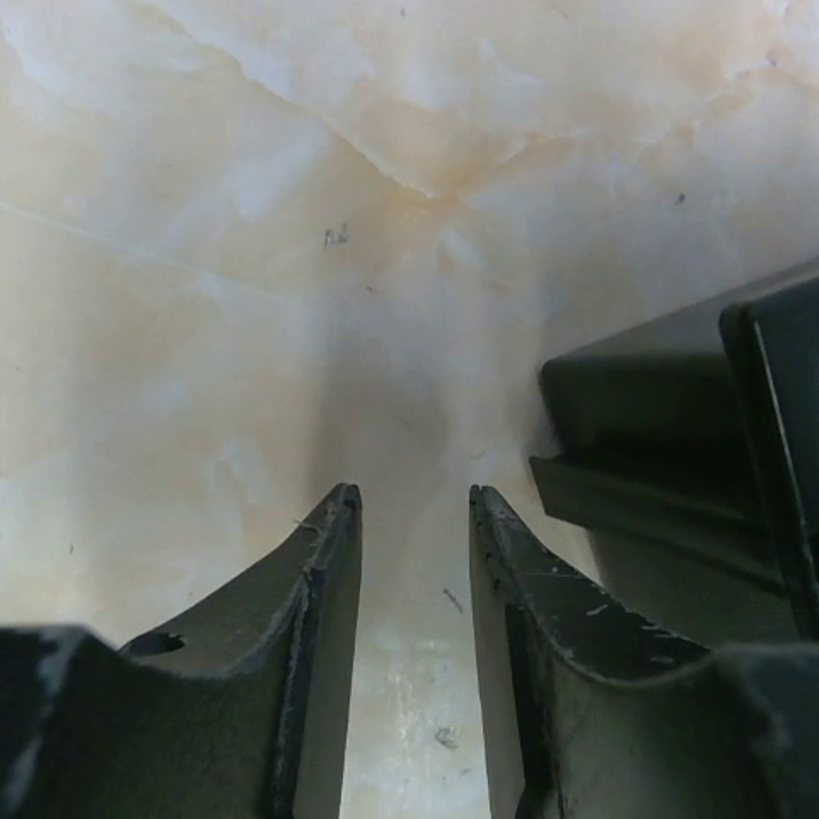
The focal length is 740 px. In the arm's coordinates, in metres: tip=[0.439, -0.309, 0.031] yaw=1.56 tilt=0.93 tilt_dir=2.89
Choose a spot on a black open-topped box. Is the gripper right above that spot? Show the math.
Black open-topped box: at (695, 470)
Going straight down, the gripper lands at: (398, 500)
Offset right in the picture ≈ 0.031 m
Offset up in the picture ≈ 0.009 m
Picture right, in the arm's axes = (cos(yaw), sin(yaw)) = (cos(1.56), sin(1.56)) = (0.011, 1.000)
Picture up, in the arm's axes = (-sin(yaw), cos(yaw)) = (-1.000, 0.011)
Move = offset right × picture right + offset up × picture up = 0.031 × (0.011, 1.000) + 0.009 × (-1.000, 0.011) = (-0.009, 0.031) m
New position = tip + move = (0.439, -0.309) + (-0.009, 0.031) = (0.430, -0.278) m
Length of the move = √((-0.009)² + 0.031²) = 0.032 m
Lined up (within 0.02 m)? 0.032 ≥ 0.02, so no
